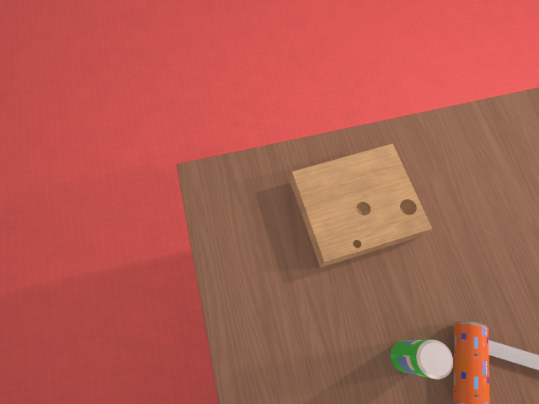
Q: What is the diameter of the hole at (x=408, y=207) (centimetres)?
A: 3.1
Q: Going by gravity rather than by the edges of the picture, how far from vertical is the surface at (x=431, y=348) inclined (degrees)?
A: 90
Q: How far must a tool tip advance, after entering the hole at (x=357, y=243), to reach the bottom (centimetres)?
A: 1.3
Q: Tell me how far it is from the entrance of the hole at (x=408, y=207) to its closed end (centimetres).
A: 1.6
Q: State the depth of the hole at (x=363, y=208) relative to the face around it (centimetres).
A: 1.2
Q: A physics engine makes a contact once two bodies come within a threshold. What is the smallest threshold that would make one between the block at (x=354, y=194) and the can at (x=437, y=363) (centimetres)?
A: 16.5
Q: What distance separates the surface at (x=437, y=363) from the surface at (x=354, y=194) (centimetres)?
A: 31.2
